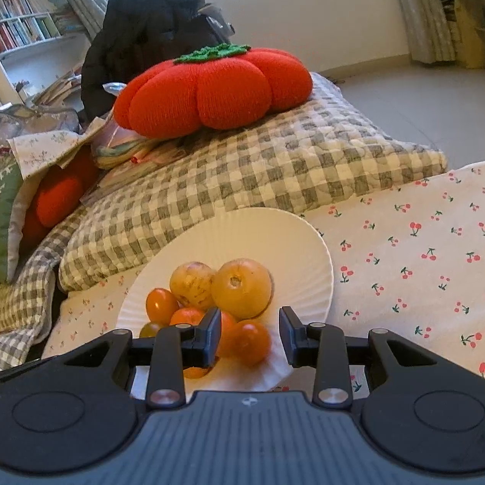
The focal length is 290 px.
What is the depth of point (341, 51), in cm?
169.0
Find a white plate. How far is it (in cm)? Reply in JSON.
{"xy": [270, 236], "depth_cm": 27.0}
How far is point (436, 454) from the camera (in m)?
0.033
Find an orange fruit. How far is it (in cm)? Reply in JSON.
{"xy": [243, 283], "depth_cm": 22.4}
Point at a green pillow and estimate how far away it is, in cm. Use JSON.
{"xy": [9, 194], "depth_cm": 43.0}
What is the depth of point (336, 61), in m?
1.757
